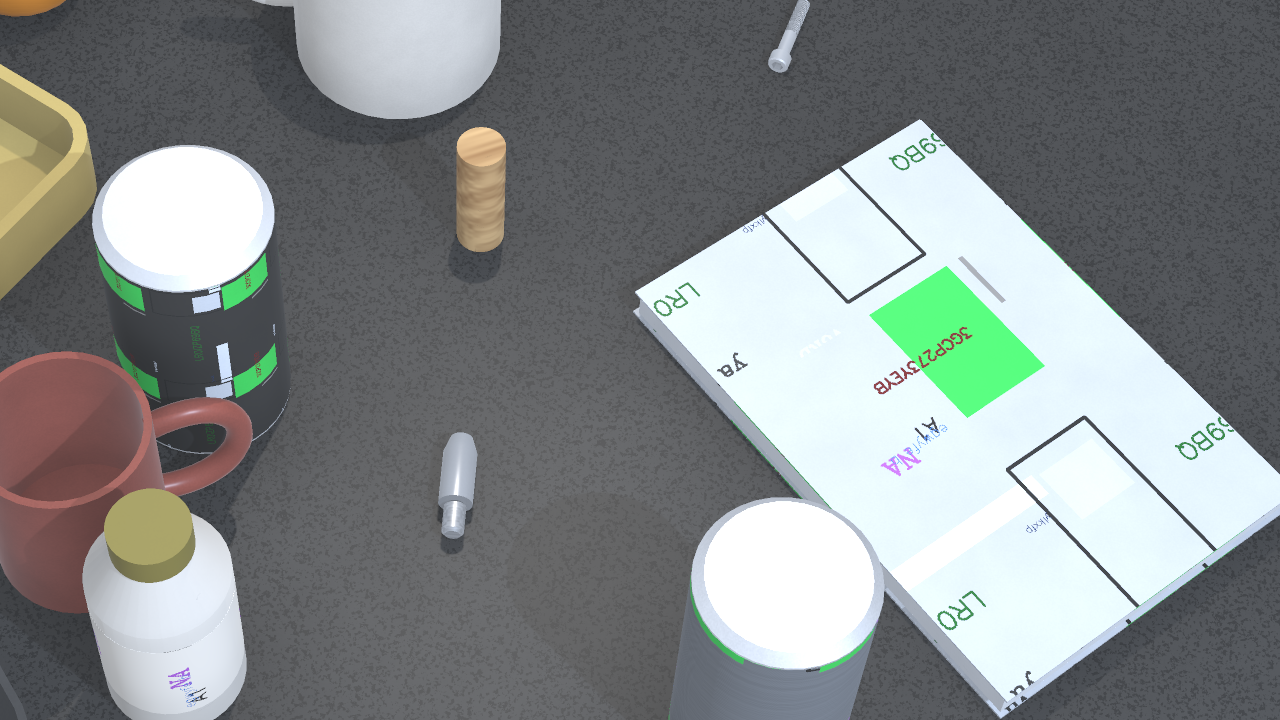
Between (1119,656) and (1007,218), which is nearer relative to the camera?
(1119,656)

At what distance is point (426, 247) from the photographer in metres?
1.102

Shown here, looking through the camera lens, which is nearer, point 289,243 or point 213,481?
point 213,481

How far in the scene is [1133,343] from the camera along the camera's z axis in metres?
1.078

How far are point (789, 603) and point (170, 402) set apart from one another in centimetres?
27.0

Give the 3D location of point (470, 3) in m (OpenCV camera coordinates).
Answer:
(-0.071, -0.149, 1.095)

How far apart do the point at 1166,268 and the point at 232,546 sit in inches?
16.19

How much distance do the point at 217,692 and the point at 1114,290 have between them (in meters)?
0.414

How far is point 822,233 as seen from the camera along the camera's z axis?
3.607 feet

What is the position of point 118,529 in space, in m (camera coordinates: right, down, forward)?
(-0.179, 0.058, 0.897)

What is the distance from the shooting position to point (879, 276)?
3.573 ft

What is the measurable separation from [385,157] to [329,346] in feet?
0.326

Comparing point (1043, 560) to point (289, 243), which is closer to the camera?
point (1043, 560)

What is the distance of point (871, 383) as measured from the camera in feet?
3.478

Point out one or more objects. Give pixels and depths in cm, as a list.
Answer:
- bolt (788, 39): 116.6 cm
- cylinder (480, 189): 106.5 cm

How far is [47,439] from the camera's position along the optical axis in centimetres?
100.9

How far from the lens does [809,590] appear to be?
0.886m

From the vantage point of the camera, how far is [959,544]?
1022 millimetres
